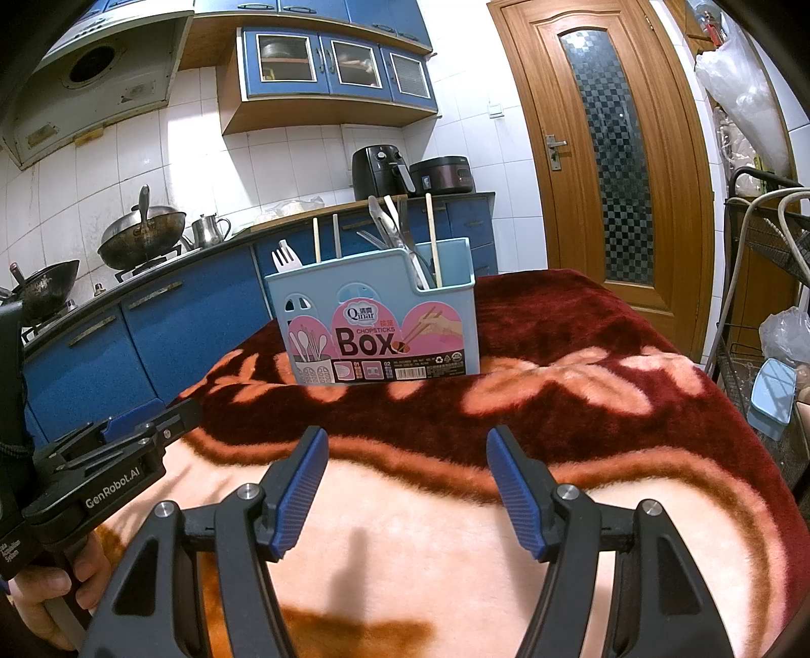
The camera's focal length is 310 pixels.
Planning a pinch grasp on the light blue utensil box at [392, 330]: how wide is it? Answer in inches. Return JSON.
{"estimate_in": 4.4}

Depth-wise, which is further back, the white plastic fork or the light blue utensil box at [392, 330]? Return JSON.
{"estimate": "white plastic fork"}

